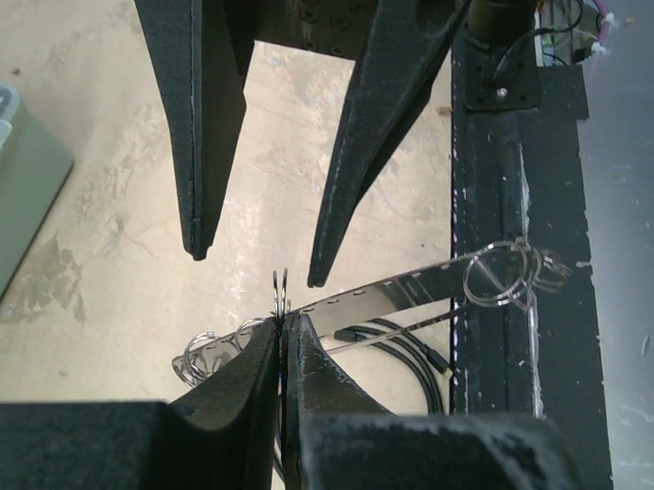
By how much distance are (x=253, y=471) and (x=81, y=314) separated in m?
0.45

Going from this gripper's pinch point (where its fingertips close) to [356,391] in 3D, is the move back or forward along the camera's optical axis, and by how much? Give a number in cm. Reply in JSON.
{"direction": "back", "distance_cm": 6.0}

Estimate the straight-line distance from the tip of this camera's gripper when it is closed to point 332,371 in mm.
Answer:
51

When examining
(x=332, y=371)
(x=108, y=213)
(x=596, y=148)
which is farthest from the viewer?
(x=108, y=213)

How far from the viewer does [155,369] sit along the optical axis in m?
0.41

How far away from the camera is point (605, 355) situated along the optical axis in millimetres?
346

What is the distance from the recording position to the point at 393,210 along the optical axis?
16.87 inches

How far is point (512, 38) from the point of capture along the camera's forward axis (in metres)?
0.44

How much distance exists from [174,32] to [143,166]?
1.456ft

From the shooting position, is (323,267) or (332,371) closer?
(332,371)

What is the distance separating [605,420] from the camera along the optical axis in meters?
0.33

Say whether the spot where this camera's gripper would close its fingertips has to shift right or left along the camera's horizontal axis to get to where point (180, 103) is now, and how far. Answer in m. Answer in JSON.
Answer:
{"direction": "left", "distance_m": 0.023}

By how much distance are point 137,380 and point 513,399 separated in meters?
0.33

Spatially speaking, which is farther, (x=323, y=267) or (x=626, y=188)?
(x=626, y=188)

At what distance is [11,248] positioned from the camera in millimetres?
461

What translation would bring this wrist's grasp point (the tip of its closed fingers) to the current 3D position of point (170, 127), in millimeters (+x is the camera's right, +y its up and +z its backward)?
(-26, 55, 39)

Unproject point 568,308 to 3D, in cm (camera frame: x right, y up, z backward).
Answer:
(19.7, -5.2, -36.3)

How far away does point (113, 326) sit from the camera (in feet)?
1.43

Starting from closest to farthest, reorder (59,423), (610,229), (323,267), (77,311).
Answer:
(59,423) → (323,267) → (610,229) → (77,311)

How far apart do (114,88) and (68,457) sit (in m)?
0.63

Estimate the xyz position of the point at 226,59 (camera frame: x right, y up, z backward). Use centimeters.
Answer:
(-2.7, 5.0, -11.6)

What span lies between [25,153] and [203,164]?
1.454ft

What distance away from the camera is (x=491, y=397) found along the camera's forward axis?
353 mm

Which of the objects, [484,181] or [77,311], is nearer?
[484,181]

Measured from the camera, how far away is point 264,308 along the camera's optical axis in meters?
0.41

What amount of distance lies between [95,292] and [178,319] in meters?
0.10

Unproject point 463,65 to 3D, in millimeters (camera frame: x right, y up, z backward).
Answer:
(144, 190, -470)
